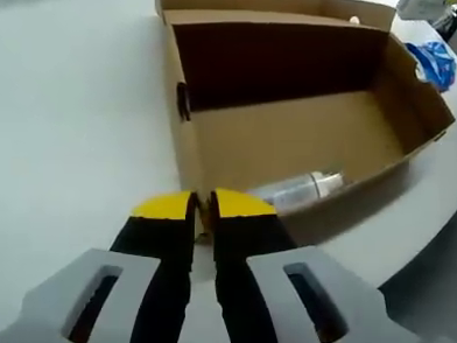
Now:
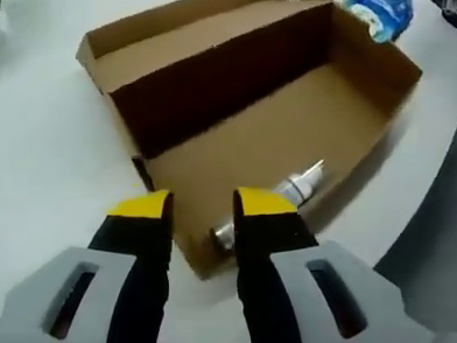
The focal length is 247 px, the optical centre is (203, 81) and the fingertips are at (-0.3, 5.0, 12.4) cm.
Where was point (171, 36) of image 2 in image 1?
[236, 12]
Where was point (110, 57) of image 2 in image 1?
[172, 10]
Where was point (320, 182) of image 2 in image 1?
[336, 188]
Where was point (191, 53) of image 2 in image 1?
[256, 21]
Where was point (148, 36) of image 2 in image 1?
[215, 8]
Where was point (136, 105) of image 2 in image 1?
[194, 51]
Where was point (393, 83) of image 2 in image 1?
[424, 123]
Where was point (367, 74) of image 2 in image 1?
[403, 109]
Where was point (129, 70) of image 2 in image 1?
[195, 17]
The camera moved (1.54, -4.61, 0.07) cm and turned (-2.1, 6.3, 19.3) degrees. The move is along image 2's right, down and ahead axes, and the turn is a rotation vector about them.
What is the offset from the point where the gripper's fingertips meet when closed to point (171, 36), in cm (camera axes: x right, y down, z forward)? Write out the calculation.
Match in image 1: (236, 12)
Lens distortion: small
Without the rotation = (236, 12) rotated by (2.1, -6.3, -19.3) degrees = (183, 0)
Parallax in y = 0 − 36 = -36 px
Pixels from centre = 0 − 81 = -81 px
Depth = (focal length × move down − pixels from centre × move ahead) / parallax = (247 × (-4.61) − (-81) × 0.07) / (-36) = (-1138.67 − (-5.67)) / (-36) = -1133 / (-36) = 31.5 cm
Right of the camera ≈ -4.1 cm
Down from the camera ≈ -5.9 cm
From the fingertips = (right, down, depth) − fingertips = (-4.1, -5.9, 31.5) − (-0.3, 5.0, 12.4) = (-3.8, -10.9, 19.1) cm
Is that point where the fingertips would close? no
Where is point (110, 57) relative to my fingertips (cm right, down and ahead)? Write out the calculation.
Match in image 1: (172, 10)
Lens distortion: small
Without the rotation = (172, 10) rotated by (2.1, -6.3, -19.3) degrees = (120, 18)
Parallax in y = 18 − 57 = -39 px
Pixels from centre = 18 − 81 = -63 px
Depth = (focal length × move down − pixels from centre × move ahead) / parallax = (247 × (-4.61) − (-63) × 0.07) / (-39) = (-1138.67 − (-4.41)) / (-39) = -1134.26 / (-39) = 29.1 cm
Right of the camera ≈ -11.7 cm
Down from the camera ≈ -3.0 cm
From the fingertips = (right, down, depth) − fingertips = (-11.7, -3.0, 29.1) − (-0.3, 5.0, 12.4) = (-11.4, -8.0, 16.7) cm
Is that point where the fingertips would close? no
